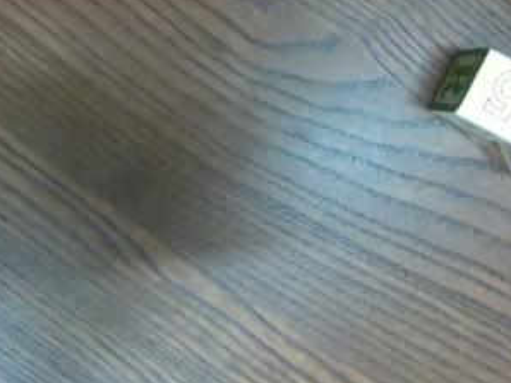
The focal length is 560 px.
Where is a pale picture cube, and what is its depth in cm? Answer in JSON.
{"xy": [491, 95], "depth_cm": 22.5}
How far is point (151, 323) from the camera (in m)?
0.259
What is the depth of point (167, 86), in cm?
24.8
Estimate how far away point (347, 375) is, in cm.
26.8
